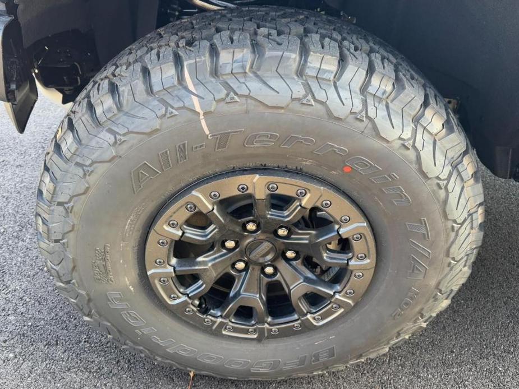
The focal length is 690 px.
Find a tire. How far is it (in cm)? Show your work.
Pixel: (258, 125)
Opposite edges: (42, 179), (477, 175)
Size in the image = sqrt((477 - 42)^2 + (179 - 175)^2) = 435 px
Real size: about 89.4 cm
Distance = focal length * real size / size in the image = 690 * 89.4 / 435 = 141.8 cm
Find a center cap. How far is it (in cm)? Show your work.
Pixel: (260, 251)
Opposite edges: (245, 250), (275, 251)
Size in the image = sqrt((275 - 245)^2 + (251 - 250)^2) = 30 px
Real size: about 6.4 cm
Distance = focal length * real size / size in the image = 690 * 6.4 / 30 = 147.2 cm
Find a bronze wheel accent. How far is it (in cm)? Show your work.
Pixel: (260, 253)
Opposite edges: (145, 255), (374, 253)
Size in the image = sqrt((374 - 145)^2 + (255 - 253)^2) = 229 px
Real size: about 49.9 cm
Distance = focal length * real size / size in the image = 690 * 49.9 / 229 = 150.4 cm
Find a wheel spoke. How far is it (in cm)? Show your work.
Pixel: (205, 269)
Opposite edges: (175, 274), (237, 253)
Size in the image = sqrt((237 - 175)^2 + (274 - 253)^2) = 65 px
Real size: about 14.2 cm
Distance = focal length * real size / size in the image = 690 * 14.2 / 65 = 150.7 cm
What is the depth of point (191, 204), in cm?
143.7
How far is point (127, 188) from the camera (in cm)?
141.7
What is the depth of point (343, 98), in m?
1.359
